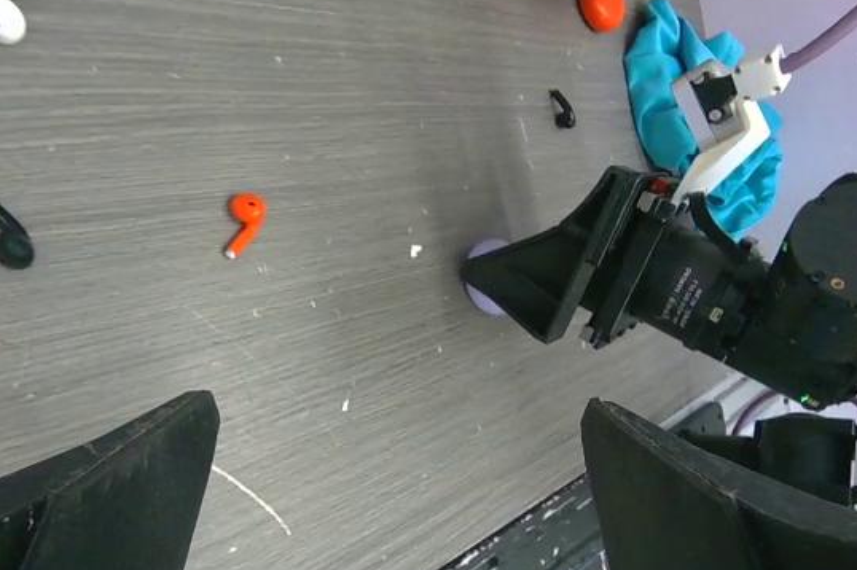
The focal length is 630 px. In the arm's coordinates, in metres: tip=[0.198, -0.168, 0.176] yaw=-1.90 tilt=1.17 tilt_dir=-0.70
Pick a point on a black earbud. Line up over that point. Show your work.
Black earbud: at (11, 249)
Going straight down, the gripper lands at: (150, 413)
Error right in the picture ≈ -0.060 m
Error up in the picture ≈ 0.060 m
Picture right, in the arm's axes = (cos(yaw), sin(yaw)) = (cos(-1.90), sin(-1.90)) = (-0.323, -0.946)
Picture up, in the arm's axes = (-sin(yaw), cos(yaw)) = (0.946, -0.323)
Move = error right × picture right + error up × picture up = -0.060 × (-0.323, -0.946) + 0.060 × (0.946, -0.323) = (0.076, 0.037) m
Target = tip + move = (0.198, -0.168) + (0.076, 0.037) = (0.274, -0.131) m
Length of the move = √(0.076² + 0.037²) = 0.085 m
Lined up to begin with (within 0.02 m)? 0.085 ≥ 0.02, so no
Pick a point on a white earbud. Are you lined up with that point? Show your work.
White earbud: at (0, 21)
Going straight down, the gripper lands at: (150, 413)
Error right in the picture ≈ -0.072 m
Error up in the picture ≈ 0.147 m
Picture right, in the arm's axes = (cos(yaw), sin(yaw)) = (cos(-1.90), sin(-1.90)) = (-0.323, -0.946)
Picture up, in the arm's axes = (-sin(yaw), cos(yaw)) = (0.946, -0.323)
Move = error right × picture right + error up × picture up = -0.072 × (-0.323, -0.946) + 0.147 × (0.946, -0.323) = (0.162, 0.021) m
Target = tip + move = (0.198, -0.168) + (0.162, 0.021) = (0.360, -0.147) m
Length of the move = √(0.162² + 0.021²) = 0.163 m
Lined up (within 0.02 m)? 0.163 ≥ 0.02, so no
